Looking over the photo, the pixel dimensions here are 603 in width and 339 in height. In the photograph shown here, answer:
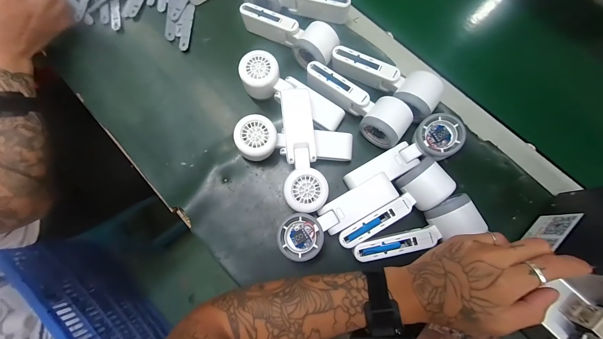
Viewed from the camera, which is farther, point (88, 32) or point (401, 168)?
point (88, 32)

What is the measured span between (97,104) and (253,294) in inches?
15.27

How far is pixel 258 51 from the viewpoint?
0.392 metres

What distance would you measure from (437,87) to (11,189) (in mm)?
621

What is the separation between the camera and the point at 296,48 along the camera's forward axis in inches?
16.30

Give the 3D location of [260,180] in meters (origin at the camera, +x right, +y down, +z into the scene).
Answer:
(-0.061, 0.016, 0.403)

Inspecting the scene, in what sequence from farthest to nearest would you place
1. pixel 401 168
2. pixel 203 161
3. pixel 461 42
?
1. pixel 461 42
2. pixel 203 161
3. pixel 401 168

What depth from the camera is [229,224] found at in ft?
1.251

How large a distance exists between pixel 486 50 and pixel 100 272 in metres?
1.390

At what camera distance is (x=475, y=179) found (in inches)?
15.35

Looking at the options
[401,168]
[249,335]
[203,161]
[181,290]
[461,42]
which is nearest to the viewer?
[249,335]

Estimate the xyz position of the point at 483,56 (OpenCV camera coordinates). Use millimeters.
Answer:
(550, -342, 814)

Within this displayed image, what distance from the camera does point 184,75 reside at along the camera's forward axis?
0.449 meters

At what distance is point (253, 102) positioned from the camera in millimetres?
432

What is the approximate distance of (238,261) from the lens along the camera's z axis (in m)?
0.369

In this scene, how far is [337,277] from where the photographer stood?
0.314 m

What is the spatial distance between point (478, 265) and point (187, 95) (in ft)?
1.486

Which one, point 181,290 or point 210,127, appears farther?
point 181,290

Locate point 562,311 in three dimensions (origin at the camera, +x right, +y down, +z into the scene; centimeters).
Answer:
(27.0, 14.7, 27.9)

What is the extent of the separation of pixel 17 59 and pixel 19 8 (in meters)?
0.070

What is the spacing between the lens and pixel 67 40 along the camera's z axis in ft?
1.486

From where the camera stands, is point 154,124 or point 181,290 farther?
point 181,290

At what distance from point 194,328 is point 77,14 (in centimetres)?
54.1
